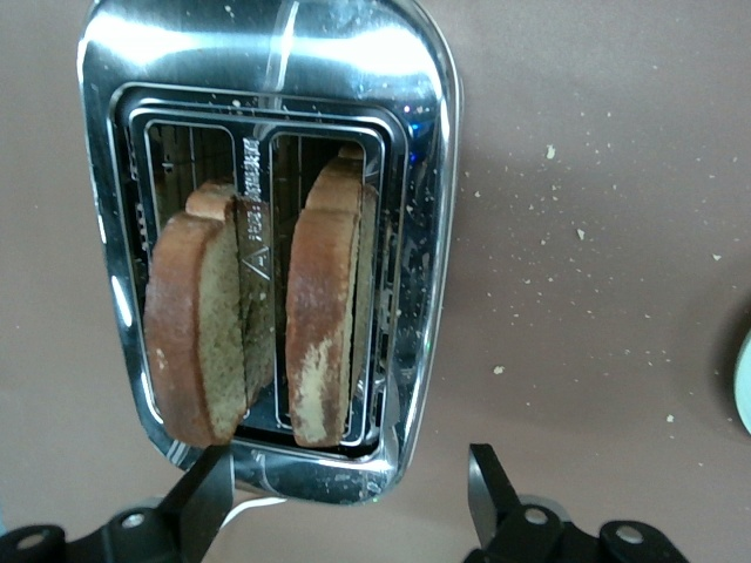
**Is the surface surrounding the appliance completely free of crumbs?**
No, it is not.

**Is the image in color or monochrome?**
Color

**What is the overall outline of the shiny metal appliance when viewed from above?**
A rounded rectangle

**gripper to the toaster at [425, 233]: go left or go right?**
Right

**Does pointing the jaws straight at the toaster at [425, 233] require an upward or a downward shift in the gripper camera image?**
Up

